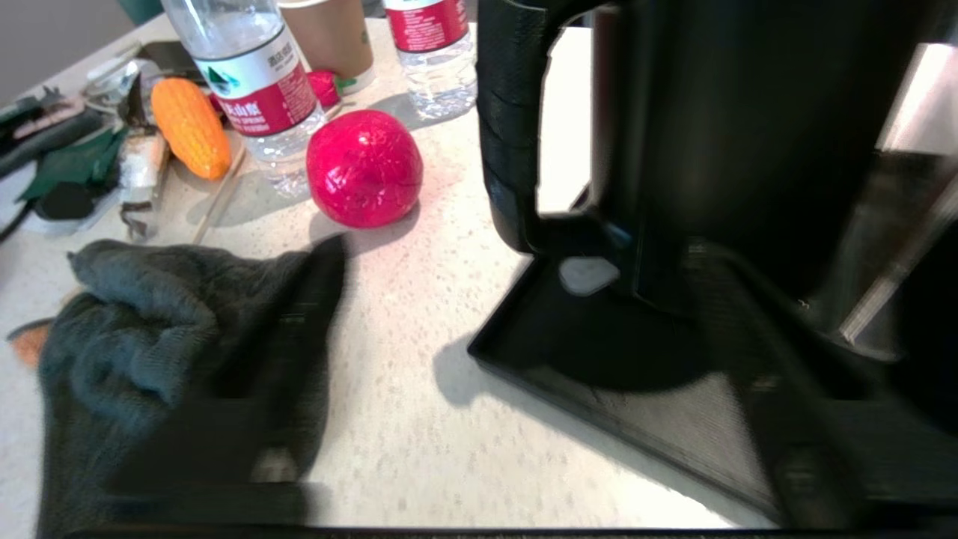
Width-wise, the red ball comes in at 7.7 centimetres.
Comparing the dark cloth with the paper cup, the object at greater depth is the paper cup.
